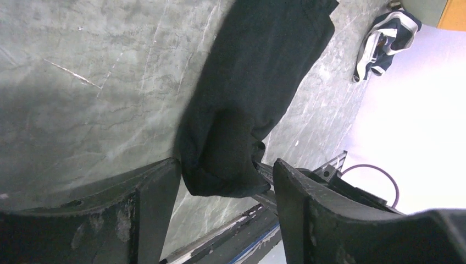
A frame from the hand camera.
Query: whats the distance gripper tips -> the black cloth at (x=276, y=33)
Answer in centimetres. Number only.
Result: 9.2
